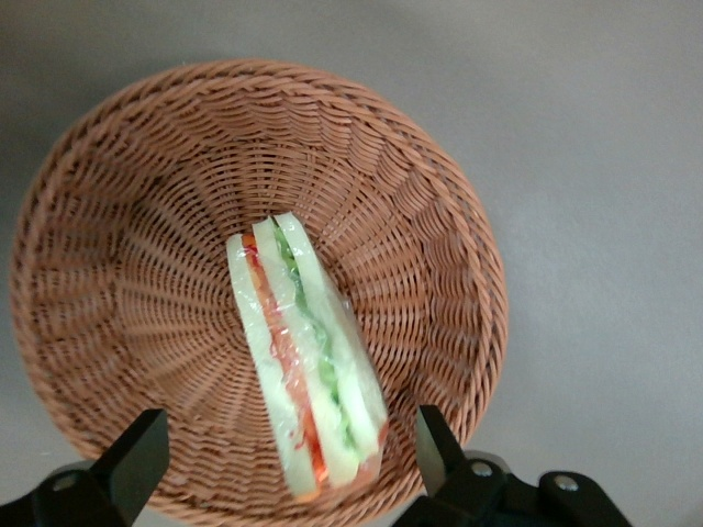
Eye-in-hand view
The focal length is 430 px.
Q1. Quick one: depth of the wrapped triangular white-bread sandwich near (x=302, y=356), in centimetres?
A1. I'd say 20.8 cm.

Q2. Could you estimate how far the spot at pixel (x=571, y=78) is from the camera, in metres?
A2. 0.266 m from the camera.

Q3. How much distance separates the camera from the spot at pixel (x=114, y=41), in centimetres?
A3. 27.1 cm or so.

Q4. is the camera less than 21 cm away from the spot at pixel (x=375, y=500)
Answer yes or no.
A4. No

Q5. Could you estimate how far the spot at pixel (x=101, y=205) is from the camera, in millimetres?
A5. The depth is 262 mm.

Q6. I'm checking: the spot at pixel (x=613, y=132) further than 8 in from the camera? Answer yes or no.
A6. Yes

